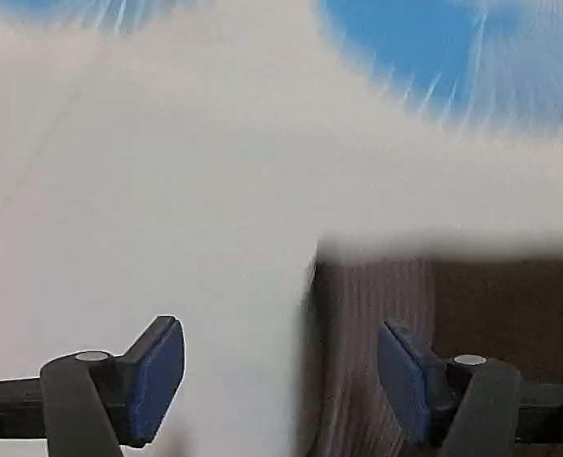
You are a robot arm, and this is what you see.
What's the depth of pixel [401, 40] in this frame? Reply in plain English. 41.7 cm or so.
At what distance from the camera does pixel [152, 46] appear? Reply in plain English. About 38.8 cm from the camera.
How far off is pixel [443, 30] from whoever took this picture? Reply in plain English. Approximately 42.8 cm.
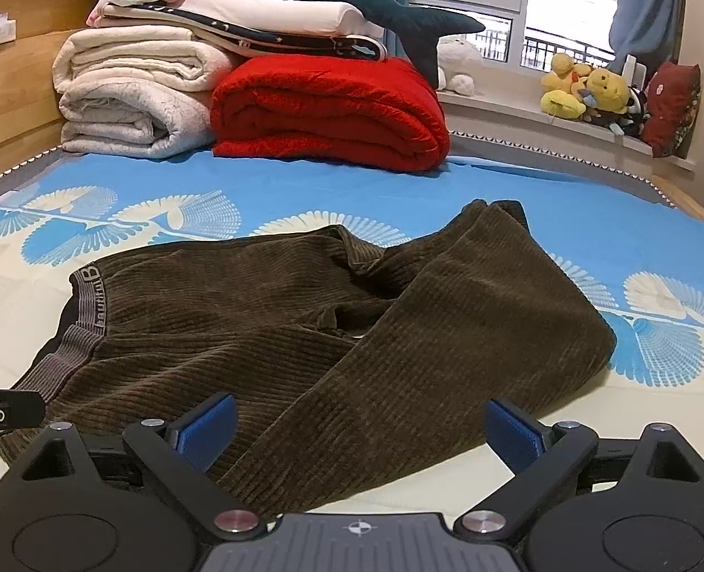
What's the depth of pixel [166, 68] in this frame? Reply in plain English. 92.6 cm or so.
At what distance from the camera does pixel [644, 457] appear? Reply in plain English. About 6.7 cm from the camera.
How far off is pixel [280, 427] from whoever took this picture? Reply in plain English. Approximately 31.4 cm.
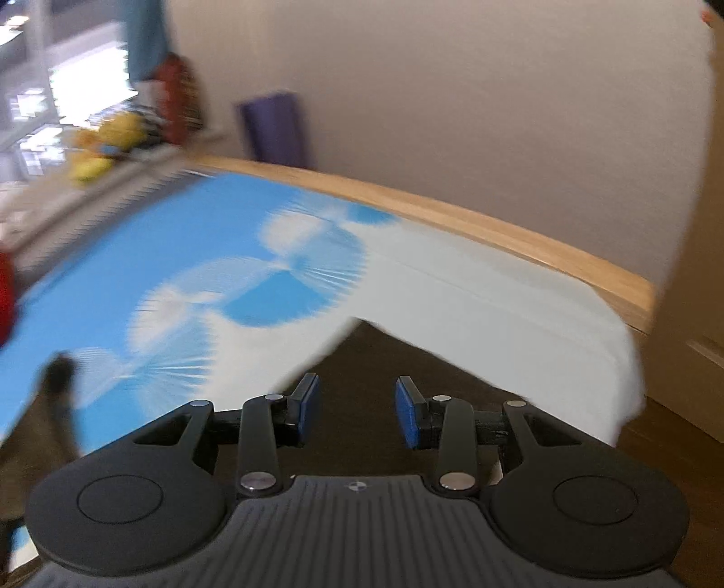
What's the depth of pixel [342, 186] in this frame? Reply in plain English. 66.3 cm or so.
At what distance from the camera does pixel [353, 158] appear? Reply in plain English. About 106.3 cm from the camera.
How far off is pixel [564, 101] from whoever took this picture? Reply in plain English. Approximately 53.2 cm.
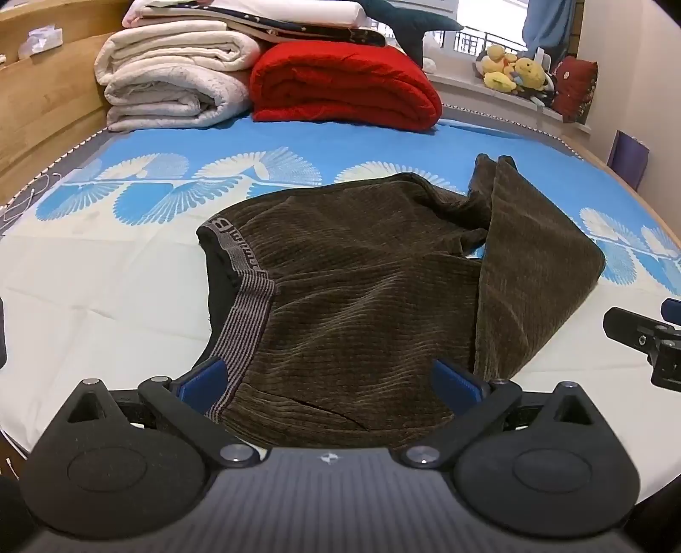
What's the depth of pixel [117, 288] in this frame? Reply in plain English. 36.3 cm or so.
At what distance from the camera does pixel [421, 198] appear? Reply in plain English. About 52.3 cm from the camera.
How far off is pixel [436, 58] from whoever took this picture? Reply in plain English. Approximately 116.2 cm.
